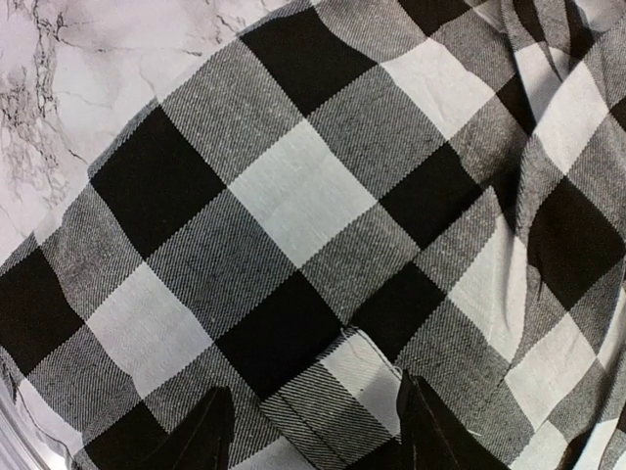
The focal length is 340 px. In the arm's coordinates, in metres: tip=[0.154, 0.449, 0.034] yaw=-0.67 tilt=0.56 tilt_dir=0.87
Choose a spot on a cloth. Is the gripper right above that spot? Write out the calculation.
Cloth: at (375, 193)
Spot straight below the gripper: (307, 390)
Gap right in the image ≈ 0.025 m
Gap up in the image ≈ 0.067 m
Image right, in the arm's axes = (cos(yaw), sin(yaw)) = (cos(-0.67), sin(-0.67)) = (0.784, -0.621)
Image up, in the arm's axes = (-sin(yaw), cos(yaw)) = (0.621, 0.784)
Move = gap right × image right + gap up × image up = 0.025 × (0.784, -0.621) + 0.067 × (0.621, 0.784) = (0.061, 0.037) m
New position = tip + move = (0.154, 0.449) + (0.061, 0.037) = (0.215, 0.486) m
Length of the move = √(0.061² + 0.037²) = 0.071 m
Lined up (within 0.02 m)? 0.071 ≥ 0.02, so no
